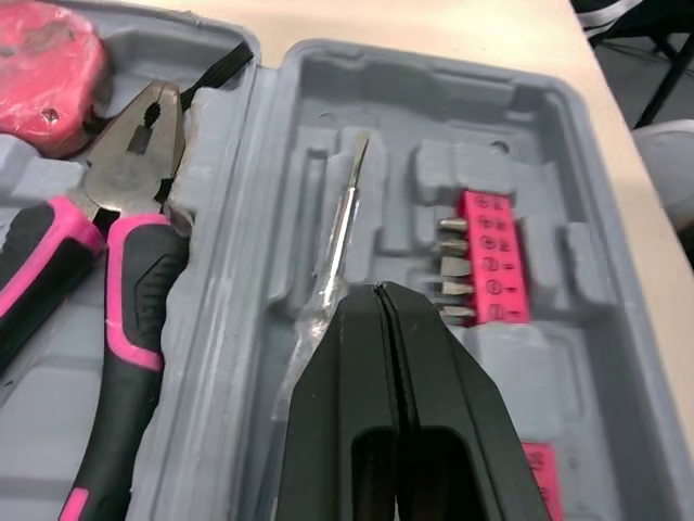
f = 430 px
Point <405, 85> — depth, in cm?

16.8 cm

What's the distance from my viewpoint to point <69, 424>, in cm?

10.1 cm

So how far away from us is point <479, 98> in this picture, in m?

0.169 m

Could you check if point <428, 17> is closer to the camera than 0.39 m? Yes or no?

yes

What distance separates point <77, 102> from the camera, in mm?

137 mm

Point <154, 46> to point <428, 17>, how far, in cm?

13.4 cm

